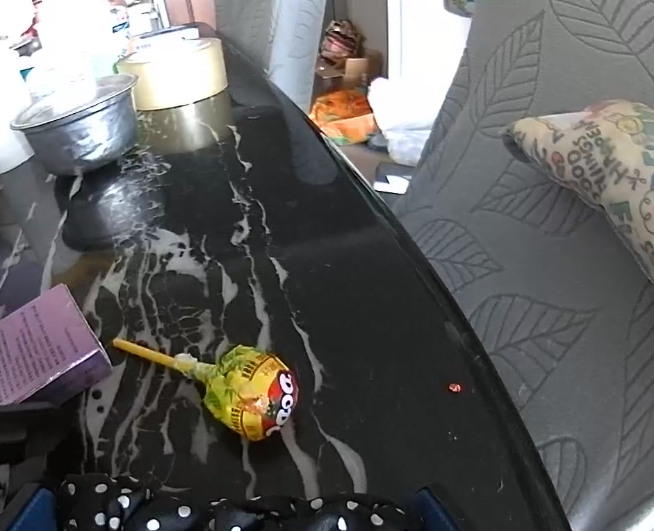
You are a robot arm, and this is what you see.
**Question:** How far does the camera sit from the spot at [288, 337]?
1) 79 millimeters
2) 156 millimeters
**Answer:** 2) 156 millimeters

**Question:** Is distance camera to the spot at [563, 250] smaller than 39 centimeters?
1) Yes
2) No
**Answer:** 1) Yes

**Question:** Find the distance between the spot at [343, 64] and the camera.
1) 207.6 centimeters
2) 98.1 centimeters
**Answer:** 1) 207.6 centimeters

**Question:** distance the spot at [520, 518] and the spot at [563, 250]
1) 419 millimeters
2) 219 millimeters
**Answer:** 2) 219 millimeters

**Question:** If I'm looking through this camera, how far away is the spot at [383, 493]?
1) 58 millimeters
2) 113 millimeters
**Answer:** 2) 113 millimeters

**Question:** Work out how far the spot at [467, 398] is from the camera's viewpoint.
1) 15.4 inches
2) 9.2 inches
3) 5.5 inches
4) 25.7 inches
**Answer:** 3) 5.5 inches

